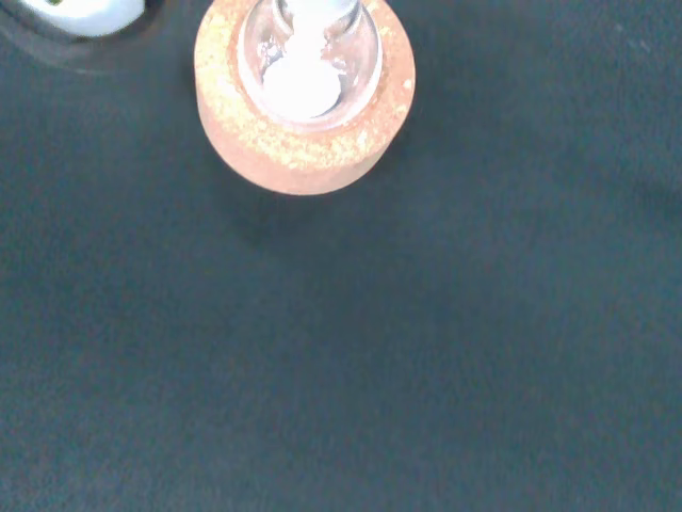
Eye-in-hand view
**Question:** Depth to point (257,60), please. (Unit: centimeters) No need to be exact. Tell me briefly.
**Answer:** Roughly 22cm from the viewpoint.

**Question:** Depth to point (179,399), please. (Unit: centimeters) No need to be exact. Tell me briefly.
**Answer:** Roughly 22cm from the viewpoint.

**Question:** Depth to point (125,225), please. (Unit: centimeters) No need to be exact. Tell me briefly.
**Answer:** Roughly 23cm from the viewpoint.

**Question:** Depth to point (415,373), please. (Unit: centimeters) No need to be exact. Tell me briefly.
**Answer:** Roughly 24cm from the viewpoint.

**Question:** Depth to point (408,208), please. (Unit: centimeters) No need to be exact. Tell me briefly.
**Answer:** Roughly 26cm from the viewpoint.

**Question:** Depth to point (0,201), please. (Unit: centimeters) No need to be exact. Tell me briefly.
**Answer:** Roughly 23cm from the viewpoint.

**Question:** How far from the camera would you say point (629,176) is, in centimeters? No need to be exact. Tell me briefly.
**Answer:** It's about 28cm away.

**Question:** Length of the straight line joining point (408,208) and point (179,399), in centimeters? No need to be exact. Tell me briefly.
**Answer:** Best guess: 11cm.

